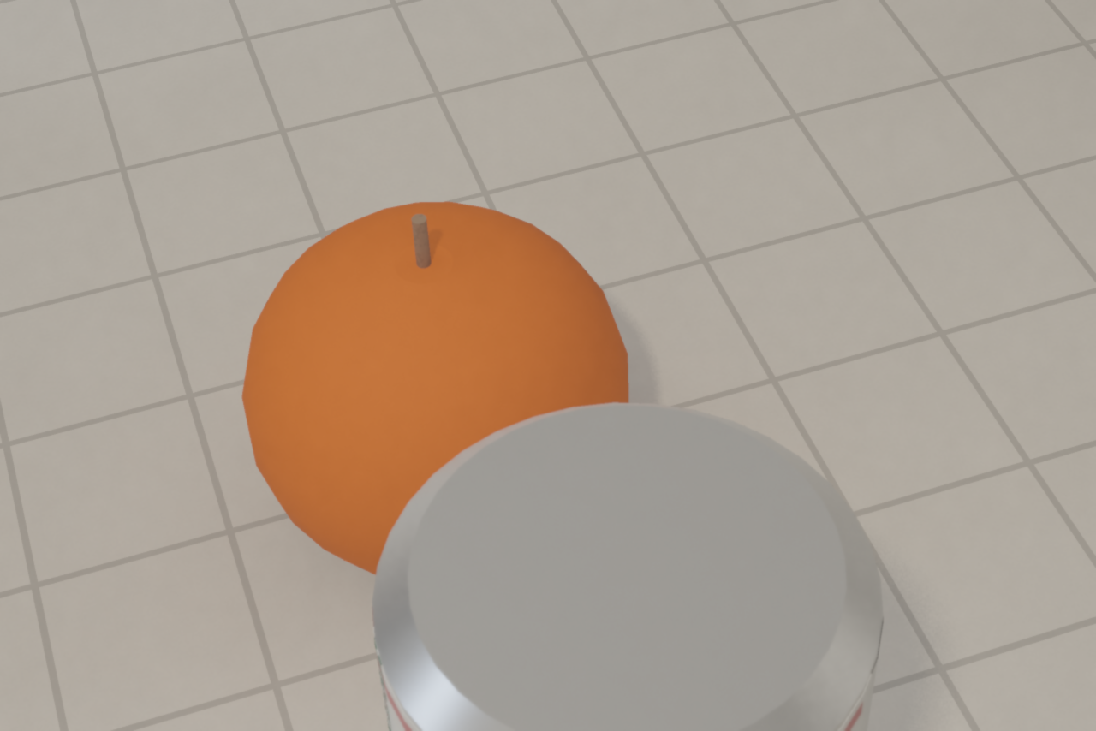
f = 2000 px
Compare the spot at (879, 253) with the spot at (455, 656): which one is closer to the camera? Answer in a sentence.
Depth-wise, of the spot at (879, 253) and the spot at (455, 656), the nearer is the spot at (455, 656).
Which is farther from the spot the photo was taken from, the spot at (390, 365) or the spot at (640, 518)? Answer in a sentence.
In this photo, of the spot at (390, 365) and the spot at (640, 518), the more distant one is the spot at (390, 365).
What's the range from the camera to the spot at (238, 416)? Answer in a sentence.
From the look of it, the spot at (238, 416) is 15.9 in from the camera.
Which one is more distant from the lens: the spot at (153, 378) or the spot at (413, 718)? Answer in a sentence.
Looking at the spot at (153, 378) and the spot at (413, 718), the one further back is the spot at (153, 378).
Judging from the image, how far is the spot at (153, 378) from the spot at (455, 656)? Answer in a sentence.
The spot at (153, 378) and the spot at (455, 656) are 8.9 in apart.
